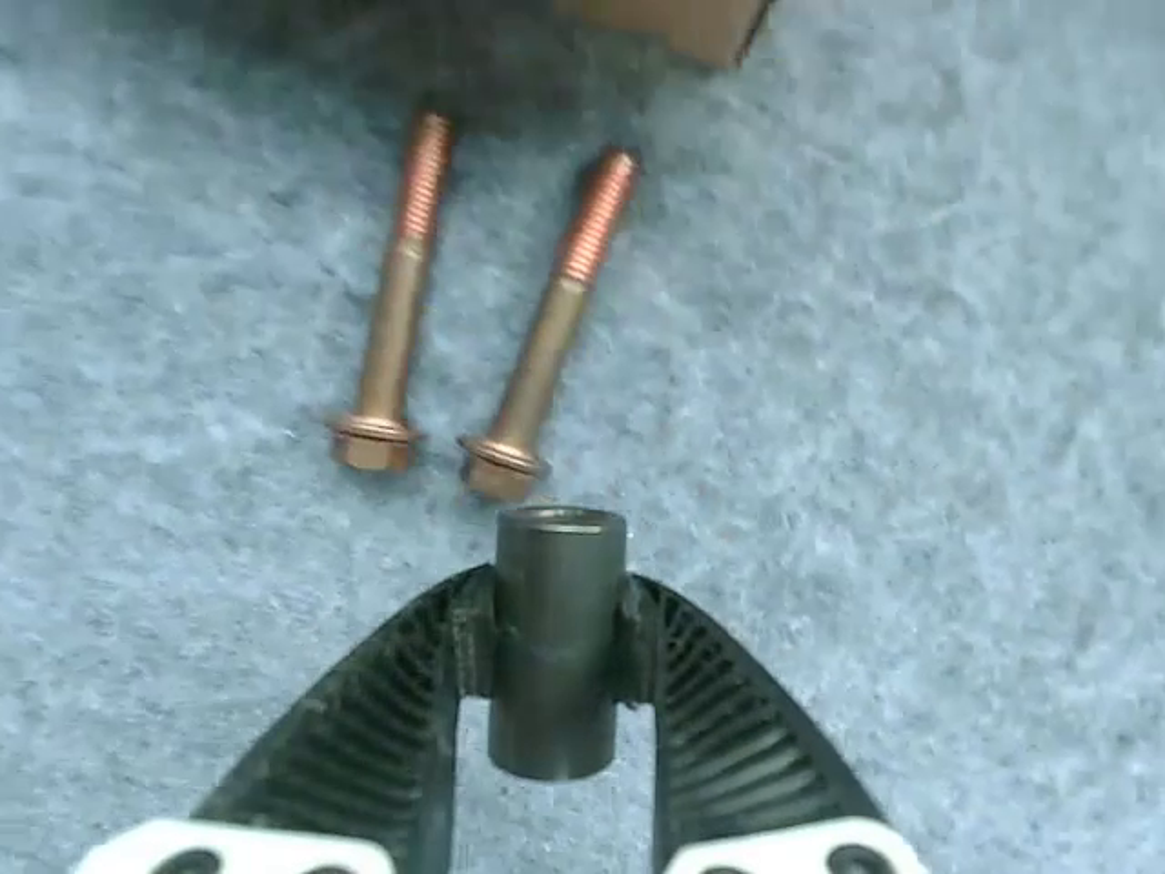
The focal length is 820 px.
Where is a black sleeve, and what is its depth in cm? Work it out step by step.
Pixel: (561, 545)
Opposite edges: (550, 780), (567, 507)
Span in pixels = √((567 - 550)² + (780 - 507)²) = 274 px
True span ≈ 3.8 cm
Distance = focal length · true span / span in pixels = 820 · 3.8 / 274 = 11.4 cm
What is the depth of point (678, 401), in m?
0.180
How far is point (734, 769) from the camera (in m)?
0.086
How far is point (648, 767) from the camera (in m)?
0.188
